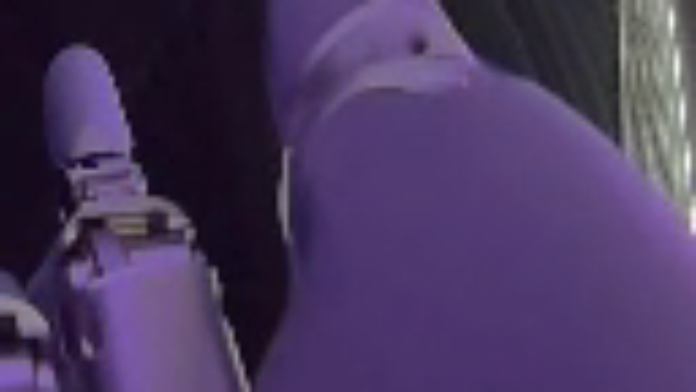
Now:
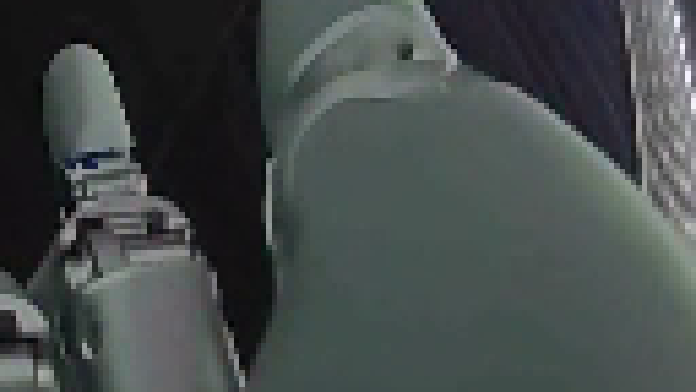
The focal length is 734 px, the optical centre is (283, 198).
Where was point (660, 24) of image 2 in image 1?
[654, 16]
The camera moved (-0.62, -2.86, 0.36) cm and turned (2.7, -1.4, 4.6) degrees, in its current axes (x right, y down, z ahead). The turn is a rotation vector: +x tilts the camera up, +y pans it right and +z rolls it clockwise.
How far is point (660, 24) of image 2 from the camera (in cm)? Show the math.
In image 1: (654, 16)
Lens distortion: too large to triangulate
Estimated depth ≈ 250.8 cm
